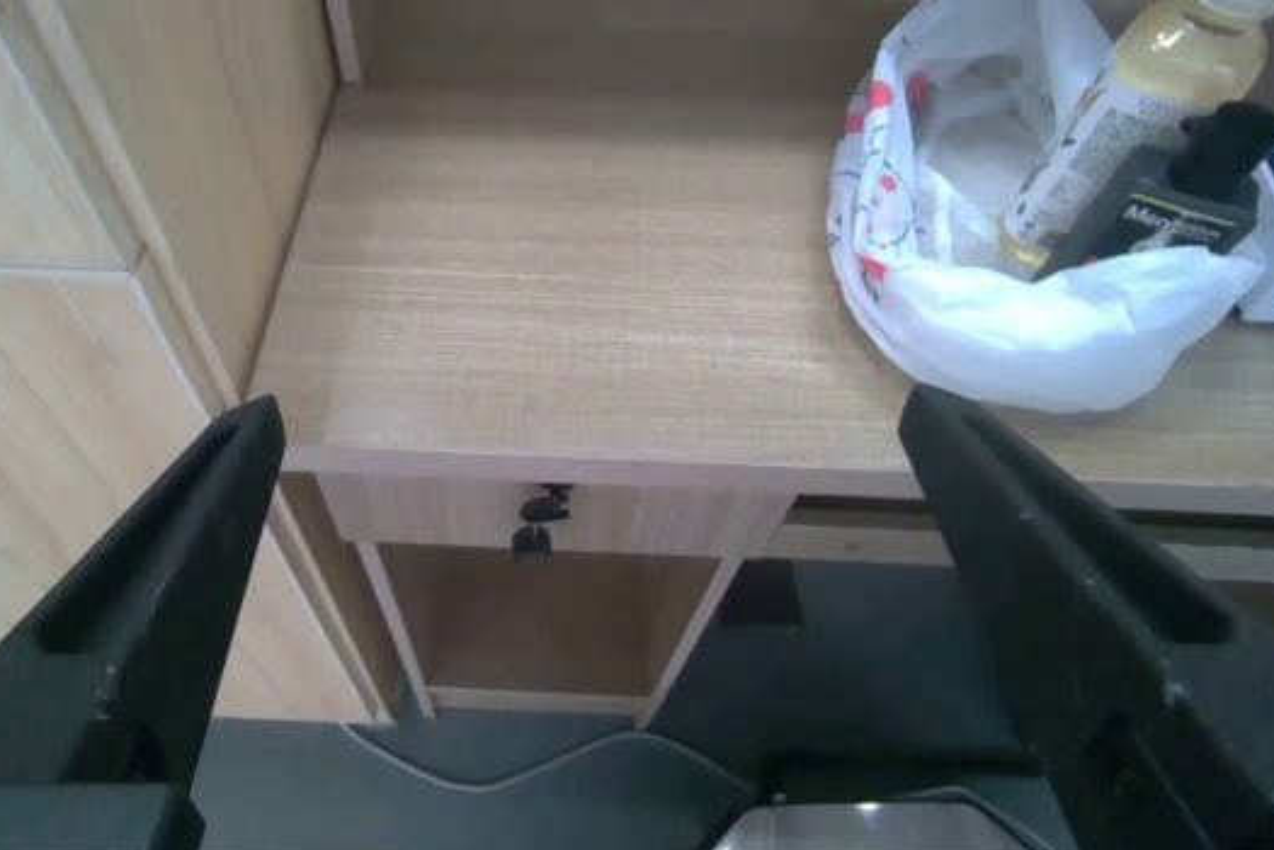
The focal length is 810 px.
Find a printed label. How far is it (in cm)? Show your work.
Pixel: (1127, 120)
Endpoints: (1046, 248), (1150, 95)
Size in the image = sqrt((1150 - 1046)**2 + (248 - 95)**2) = 185 px
Real size ~ 9.9 cm
Distance from the camera = focal length * real size / size in the image = 810 * 9.9 / 185 = 43.3 cm
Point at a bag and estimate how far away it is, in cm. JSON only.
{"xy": [1061, 343], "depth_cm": 40.0}
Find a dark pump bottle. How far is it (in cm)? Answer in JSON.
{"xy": [1180, 197], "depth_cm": 40.7}
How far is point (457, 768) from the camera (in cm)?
103.4
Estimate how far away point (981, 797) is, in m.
1.019
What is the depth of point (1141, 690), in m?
0.077
